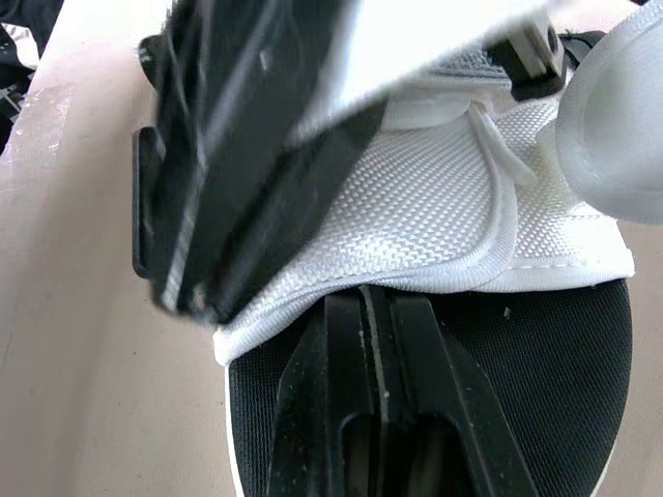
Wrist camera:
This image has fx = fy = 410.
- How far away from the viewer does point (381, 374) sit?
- 6.0 cm
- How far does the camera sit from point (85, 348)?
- 11.3 cm
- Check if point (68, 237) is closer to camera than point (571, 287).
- no
